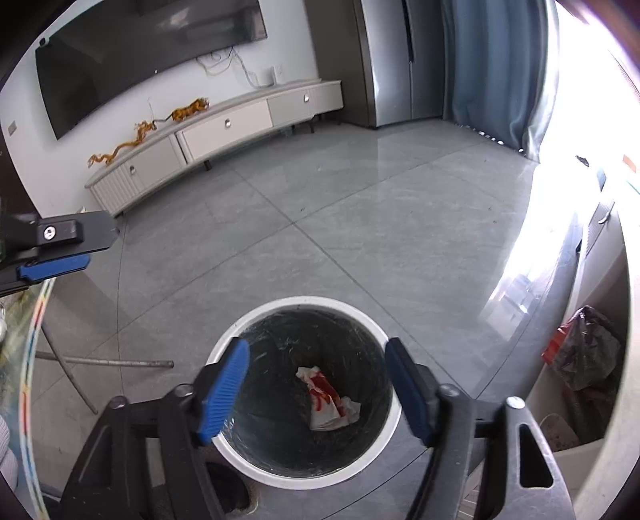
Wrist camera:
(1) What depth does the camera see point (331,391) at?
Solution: Around 16.9 in.
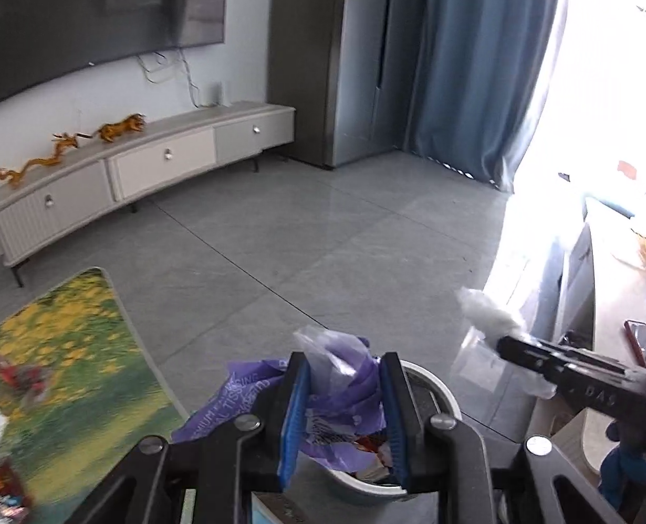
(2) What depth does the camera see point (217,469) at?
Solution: Around 2.2 in.
